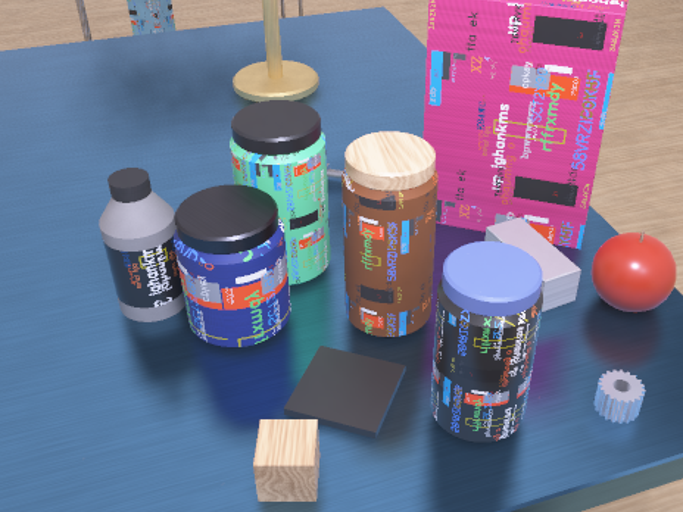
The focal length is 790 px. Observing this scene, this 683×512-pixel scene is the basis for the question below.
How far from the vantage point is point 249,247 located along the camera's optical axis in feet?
1.881

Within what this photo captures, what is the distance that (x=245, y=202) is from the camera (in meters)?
0.601

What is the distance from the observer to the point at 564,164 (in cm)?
67.7

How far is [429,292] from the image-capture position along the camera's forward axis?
62.0 cm

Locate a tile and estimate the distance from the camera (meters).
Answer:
[346,392], 0.576 meters

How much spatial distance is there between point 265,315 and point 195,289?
0.188ft

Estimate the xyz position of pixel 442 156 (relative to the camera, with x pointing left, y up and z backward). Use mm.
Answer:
(-92, 90, -715)

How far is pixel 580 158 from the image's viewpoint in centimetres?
66.8

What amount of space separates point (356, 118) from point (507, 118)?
301 millimetres

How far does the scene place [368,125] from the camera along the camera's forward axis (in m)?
0.927

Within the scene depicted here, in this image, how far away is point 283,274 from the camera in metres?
0.613

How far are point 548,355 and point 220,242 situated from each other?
26.6 cm

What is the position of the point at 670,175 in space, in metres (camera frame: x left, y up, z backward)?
(-0.920, 0.224, -2.169)

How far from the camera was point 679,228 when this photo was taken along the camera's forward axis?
6.436ft

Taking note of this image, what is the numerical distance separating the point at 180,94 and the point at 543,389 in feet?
2.055

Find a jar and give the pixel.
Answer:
(289,175)
